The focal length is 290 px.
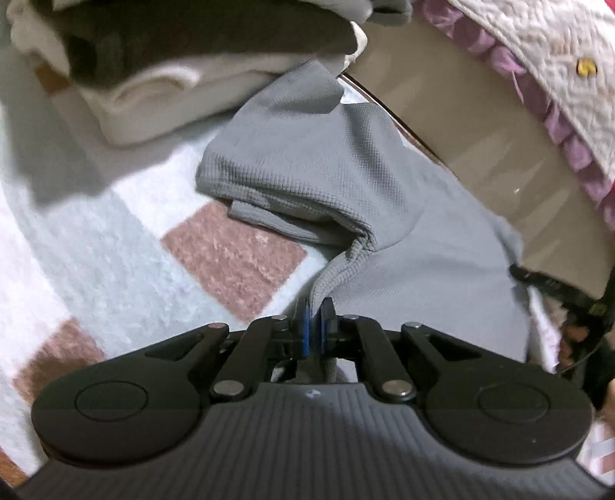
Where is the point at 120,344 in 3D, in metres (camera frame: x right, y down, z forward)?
(-0.091, 0.050, 0.110)

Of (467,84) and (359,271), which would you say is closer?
(359,271)

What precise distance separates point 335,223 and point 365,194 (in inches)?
1.33

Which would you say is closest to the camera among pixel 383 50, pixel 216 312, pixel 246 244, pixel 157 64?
pixel 157 64

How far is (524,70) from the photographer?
25.7 centimetres

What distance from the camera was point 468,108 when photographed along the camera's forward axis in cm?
35.5

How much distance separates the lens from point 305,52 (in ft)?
0.756

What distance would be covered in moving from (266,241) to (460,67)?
0.385m

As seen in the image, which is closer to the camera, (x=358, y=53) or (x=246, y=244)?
(x=246, y=244)

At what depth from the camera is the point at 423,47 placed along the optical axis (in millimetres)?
338

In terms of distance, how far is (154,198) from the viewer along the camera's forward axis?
0.156 metres

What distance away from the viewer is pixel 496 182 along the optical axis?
0.389 m

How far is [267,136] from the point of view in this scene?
0.201 metres

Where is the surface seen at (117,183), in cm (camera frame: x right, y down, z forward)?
(-11.9, -3.5, 14.7)

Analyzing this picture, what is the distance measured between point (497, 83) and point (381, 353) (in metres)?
0.432

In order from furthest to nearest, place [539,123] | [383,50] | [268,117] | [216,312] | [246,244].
[383,50] → [539,123] → [268,117] → [246,244] → [216,312]

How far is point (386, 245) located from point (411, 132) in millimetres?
308

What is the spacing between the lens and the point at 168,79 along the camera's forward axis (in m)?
0.120

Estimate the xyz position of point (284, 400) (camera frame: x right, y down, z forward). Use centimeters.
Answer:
(-0.6, 3.6, 5.7)

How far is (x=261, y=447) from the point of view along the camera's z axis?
0.142ft

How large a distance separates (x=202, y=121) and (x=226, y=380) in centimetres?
20.5

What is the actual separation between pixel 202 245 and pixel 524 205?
0.476 meters

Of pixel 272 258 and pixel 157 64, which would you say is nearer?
pixel 157 64
